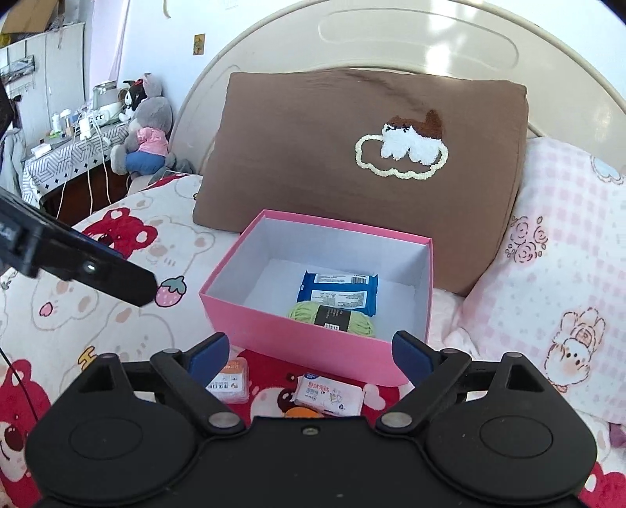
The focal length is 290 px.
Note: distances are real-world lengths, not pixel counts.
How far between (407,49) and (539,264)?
1.401 ft

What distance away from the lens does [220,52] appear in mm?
621

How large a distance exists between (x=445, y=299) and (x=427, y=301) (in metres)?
0.147

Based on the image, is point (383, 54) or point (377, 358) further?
point (383, 54)

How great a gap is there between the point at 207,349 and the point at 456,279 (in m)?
0.435

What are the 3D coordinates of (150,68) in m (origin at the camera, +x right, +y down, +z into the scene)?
(-0.740, -0.932, 0.956)

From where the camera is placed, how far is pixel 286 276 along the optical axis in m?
0.513

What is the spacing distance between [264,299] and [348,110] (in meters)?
0.352

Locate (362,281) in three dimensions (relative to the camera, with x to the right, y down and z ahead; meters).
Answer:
(0.083, 0.022, 0.458)

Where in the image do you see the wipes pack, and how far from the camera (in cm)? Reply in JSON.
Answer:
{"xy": [328, 393], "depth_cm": 33.9}

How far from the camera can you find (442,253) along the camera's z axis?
423 mm

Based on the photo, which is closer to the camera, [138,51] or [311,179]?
[311,179]

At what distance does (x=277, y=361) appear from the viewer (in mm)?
397

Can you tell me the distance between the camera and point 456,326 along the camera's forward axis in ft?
1.349

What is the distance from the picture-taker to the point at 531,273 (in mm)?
328

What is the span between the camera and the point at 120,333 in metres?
0.402

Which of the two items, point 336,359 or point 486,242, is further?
point 486,242

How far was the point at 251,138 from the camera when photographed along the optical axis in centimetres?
52.9
